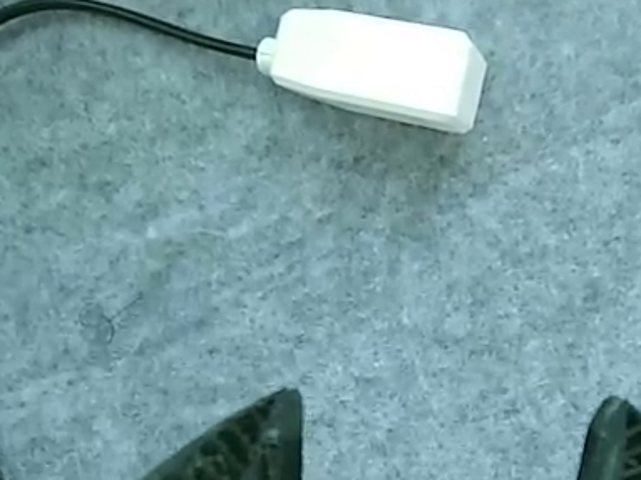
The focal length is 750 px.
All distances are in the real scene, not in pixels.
The point at (444, 107) and the point at (186, 104) sit about 82 mm from each other.
The z-distance from the camera to the point at (184, 250) is 222 mm.
Seen from the camera, the point at (360, 291) lies at a depth of 214 mm.
Between the point at (444, 107) and the point at (536, 229), the one that comes first in depth is the point at (444, 107).
